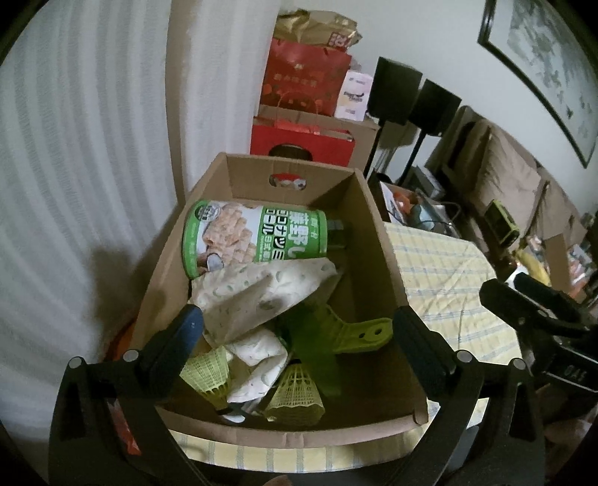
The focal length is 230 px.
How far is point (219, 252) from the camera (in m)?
0.201
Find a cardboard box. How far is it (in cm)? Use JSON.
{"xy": [383, 400], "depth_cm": 15.9}
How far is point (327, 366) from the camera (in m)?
0.189
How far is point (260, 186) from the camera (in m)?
0.360
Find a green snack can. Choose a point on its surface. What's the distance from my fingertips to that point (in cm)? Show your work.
Where the fingertips would meet: at (294, 306), depth ≈ 13.1 cm
Green snack can: at (223, 233), depth ≈ 20.2 cm
Ahead = object depth - fingertip depth = 20.2 - 13.1 = 7.1 cm
Right of the fingertips ≈ -6.5 cm
Down from the fingertips ≈ -4.7 cm
Distance = sqrt(ahead^2 + right^2 + down^2) = sqrt(7.1^2 + (-6.5)^2 + (-4.7)^2) = 10.7 cm
